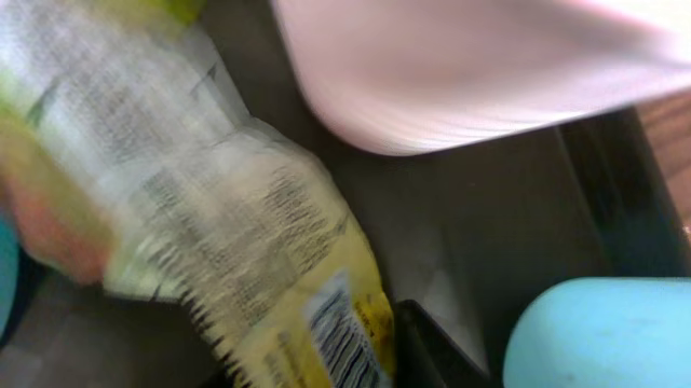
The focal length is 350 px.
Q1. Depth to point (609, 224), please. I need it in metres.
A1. It's about 0.113 metres away.

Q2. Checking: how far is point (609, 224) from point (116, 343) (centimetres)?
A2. I'd say 15.1 centimetres.

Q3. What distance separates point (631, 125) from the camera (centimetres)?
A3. That's 11.7 centimetres.

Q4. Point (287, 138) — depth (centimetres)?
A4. It's 10.3 centimetres away.

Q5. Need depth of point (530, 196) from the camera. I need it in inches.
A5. It's about 4.4 inches away.

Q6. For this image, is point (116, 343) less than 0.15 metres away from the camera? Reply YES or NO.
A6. YES

